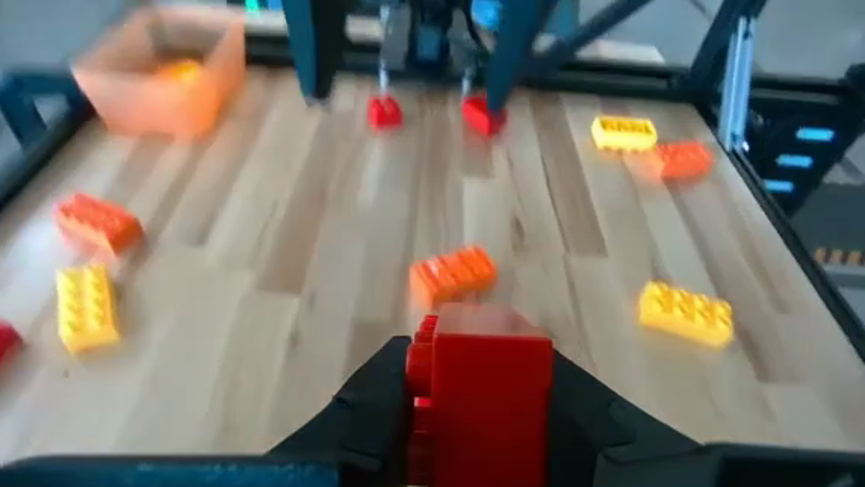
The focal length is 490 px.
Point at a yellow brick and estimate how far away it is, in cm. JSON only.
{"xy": [681, 312], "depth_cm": 37.6}
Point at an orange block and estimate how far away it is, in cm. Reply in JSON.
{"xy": [97, 221], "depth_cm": 40.1}
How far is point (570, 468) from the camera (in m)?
0.068
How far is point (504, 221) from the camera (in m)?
0.464
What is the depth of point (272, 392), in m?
0.331
